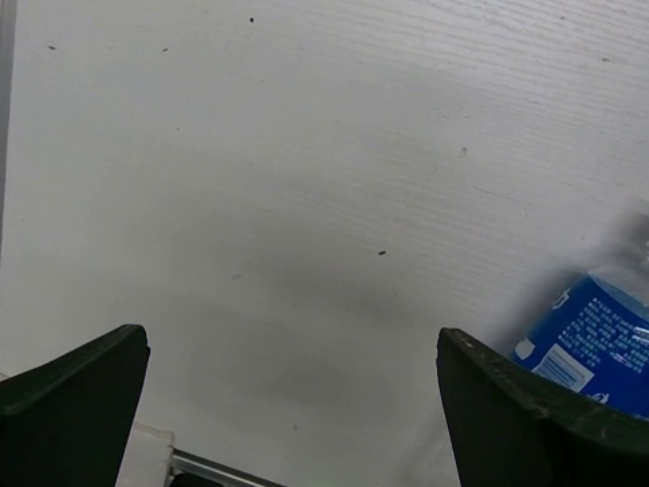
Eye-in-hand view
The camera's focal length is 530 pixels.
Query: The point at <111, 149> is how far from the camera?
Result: About 30.2 cm
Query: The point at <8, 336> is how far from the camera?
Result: About 34.3 cm
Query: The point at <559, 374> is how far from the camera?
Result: About 23.9 cm
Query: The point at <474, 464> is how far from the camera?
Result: About 11.3 cm
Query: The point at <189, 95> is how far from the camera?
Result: About 28.8 cm
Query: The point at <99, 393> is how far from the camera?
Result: About 11.6 cm
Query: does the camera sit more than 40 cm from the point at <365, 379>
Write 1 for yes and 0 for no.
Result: 0
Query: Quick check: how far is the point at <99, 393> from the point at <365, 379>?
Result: About 21.6 cm
